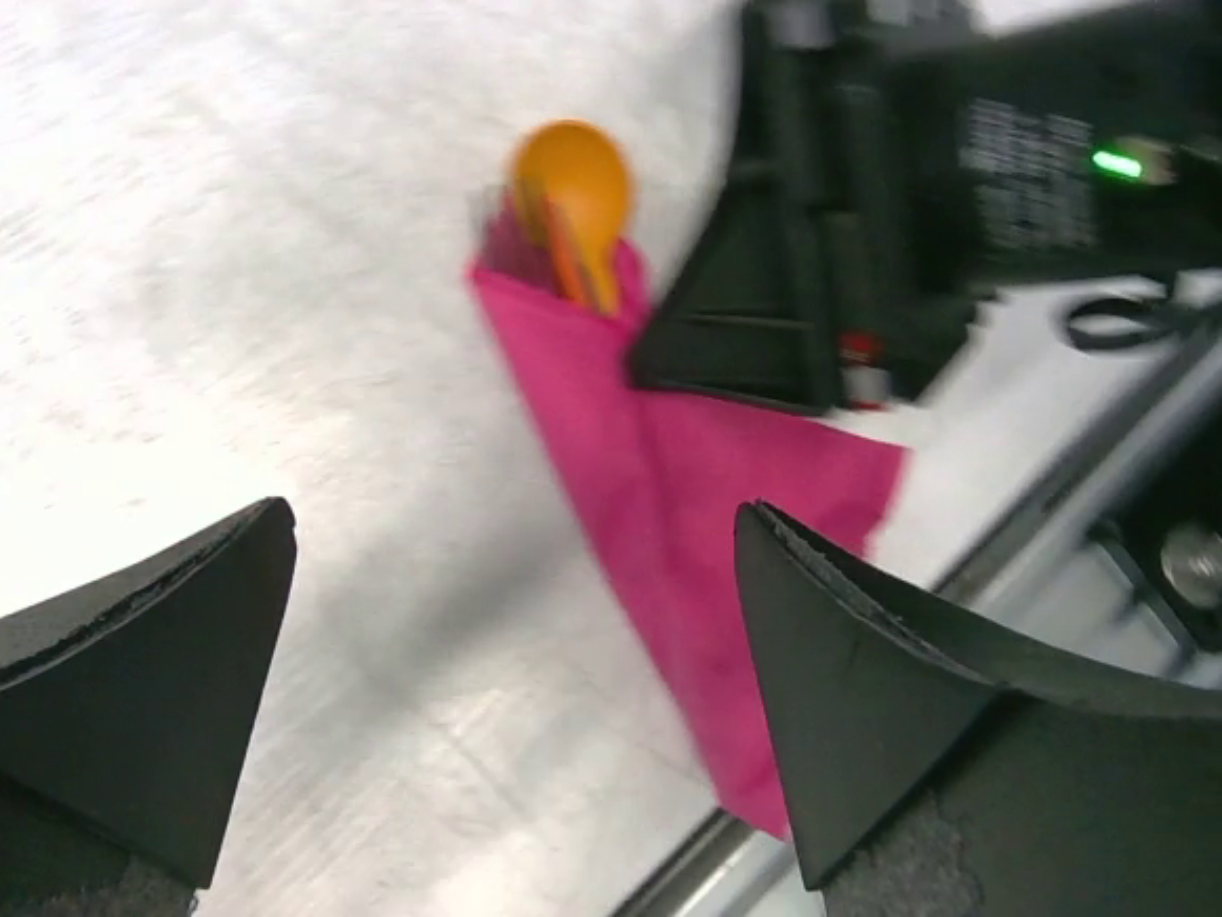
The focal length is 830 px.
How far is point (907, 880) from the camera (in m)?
0.079
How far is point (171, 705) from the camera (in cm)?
10.1
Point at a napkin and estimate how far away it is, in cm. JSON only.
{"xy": [676, 518], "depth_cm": 26.4}
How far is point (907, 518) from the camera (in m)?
0.296
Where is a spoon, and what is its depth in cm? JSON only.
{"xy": [575, 192], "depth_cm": 27.4}
